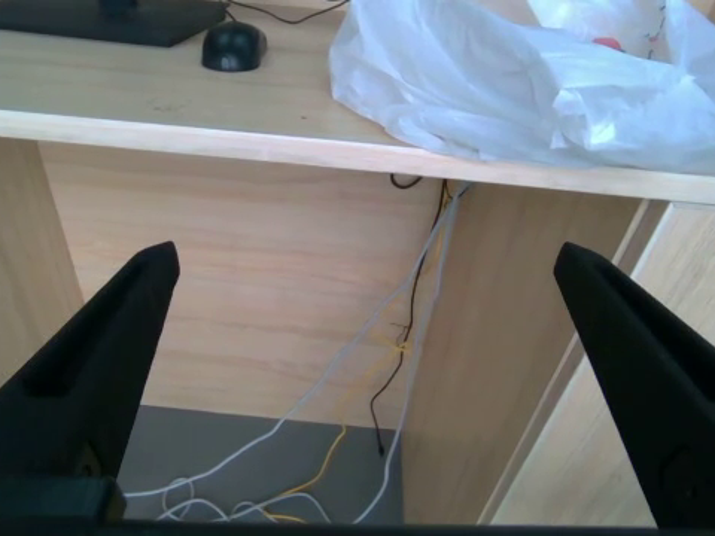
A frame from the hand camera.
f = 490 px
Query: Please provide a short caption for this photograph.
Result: A wooden desk holds a computer mouse and a plastic bag, with loose cables hanging beneath it.
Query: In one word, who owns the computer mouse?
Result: Unknown
Query: How far from the camera would you say the spot at pixel (362, 514) is? Give it in meters. Answer in JSON.
Result: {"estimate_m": 1.097}
Query: How far away does the bag near (531, 75) sit from the point where this was shot? Give it in meters. Answer in JSON.
Result: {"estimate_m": 0.249}
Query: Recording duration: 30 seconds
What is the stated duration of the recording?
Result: The stated duration of the recording is 30 seconds.
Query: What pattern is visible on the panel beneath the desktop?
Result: Wood grain
